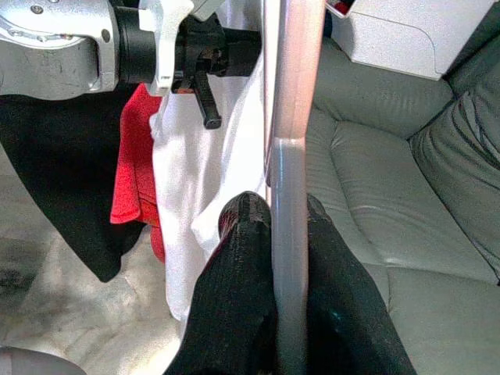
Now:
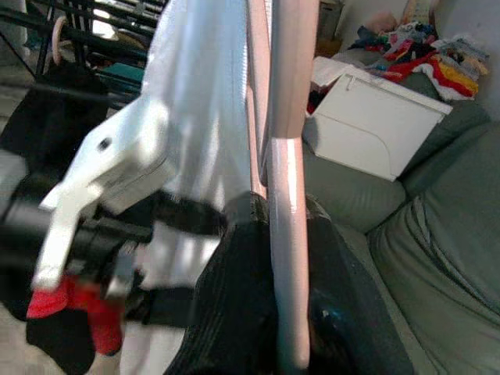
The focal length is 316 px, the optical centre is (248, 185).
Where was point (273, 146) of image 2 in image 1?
moved
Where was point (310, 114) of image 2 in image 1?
[344, 14]
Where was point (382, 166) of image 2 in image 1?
[426, 63]
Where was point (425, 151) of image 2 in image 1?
[476, 40]
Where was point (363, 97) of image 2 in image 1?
out of view
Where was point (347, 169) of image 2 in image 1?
[387, 72]
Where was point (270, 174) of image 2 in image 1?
moved
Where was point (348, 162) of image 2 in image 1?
[388, 64]
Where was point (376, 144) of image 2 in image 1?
[419, 40]
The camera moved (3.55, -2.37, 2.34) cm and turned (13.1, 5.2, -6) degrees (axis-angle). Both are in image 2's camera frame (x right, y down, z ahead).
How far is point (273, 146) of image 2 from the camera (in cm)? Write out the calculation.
In image 1: it moved, so can't triangulate
Depth by eye ≈ 5.8 cm
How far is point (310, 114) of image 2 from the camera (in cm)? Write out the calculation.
In image 1: (344, 14)
Lens distortion: small
Corrected for the turn = (344, 14) rotated by (-13.1, -5.2, 6) degrees = (319, 109)
Parallax in x = 319 - 310 = 9 px, too small to triangulate
Depth by eye ≈ 97.0 cm
